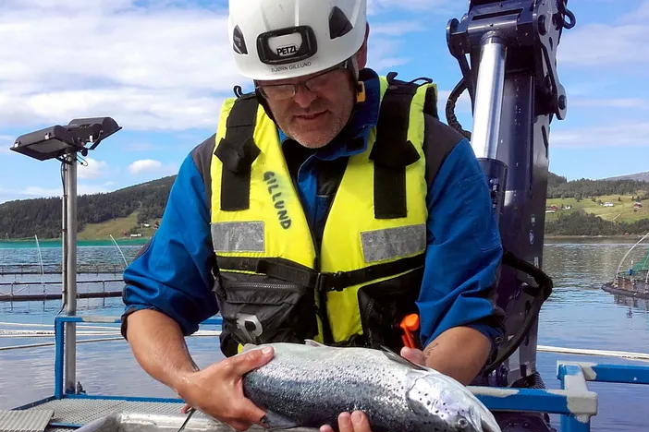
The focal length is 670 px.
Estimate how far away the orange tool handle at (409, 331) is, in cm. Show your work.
Opposite edges: (411, 313), (411, 348)
True span ≈ 12.0 cm
Span in pixels = 348 - 313 = 35 px
Distance = focal length · true span / span in pixels = 670 · 12.0 / 35 = 229.7 cm
